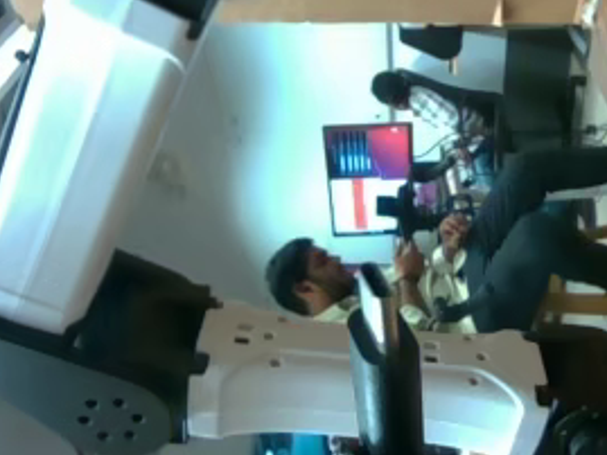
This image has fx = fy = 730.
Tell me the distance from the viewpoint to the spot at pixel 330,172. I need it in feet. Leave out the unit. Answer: 10.8
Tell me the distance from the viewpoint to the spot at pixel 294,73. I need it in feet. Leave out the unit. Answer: 13.2
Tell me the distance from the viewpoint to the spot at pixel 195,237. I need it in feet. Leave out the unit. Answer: 14.3
